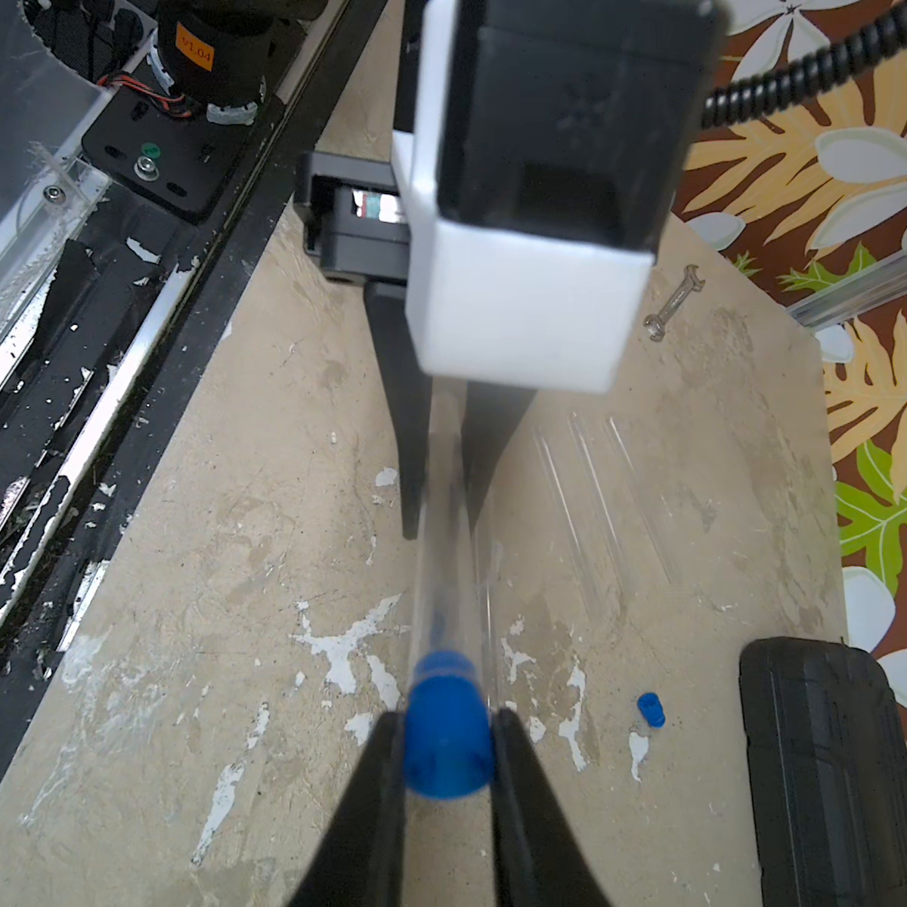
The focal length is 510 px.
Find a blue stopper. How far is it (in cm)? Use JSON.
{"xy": [449, 732], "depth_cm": 8.5}
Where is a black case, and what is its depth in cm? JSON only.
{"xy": [837, 820], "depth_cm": 37.9}
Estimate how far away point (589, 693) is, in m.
0.379
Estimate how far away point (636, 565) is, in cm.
43.9
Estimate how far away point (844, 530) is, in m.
0.636
